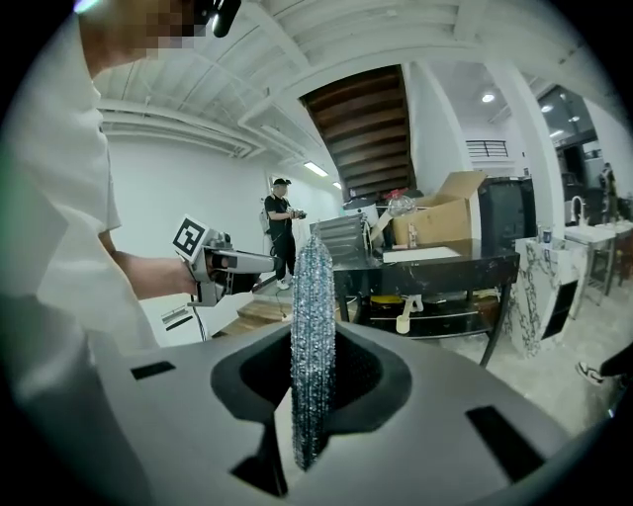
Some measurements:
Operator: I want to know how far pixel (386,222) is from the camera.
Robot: 3.6 feet
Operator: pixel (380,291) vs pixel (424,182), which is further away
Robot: pixel (424,182)
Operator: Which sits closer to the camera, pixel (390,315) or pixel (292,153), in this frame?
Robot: pixel (390,315)
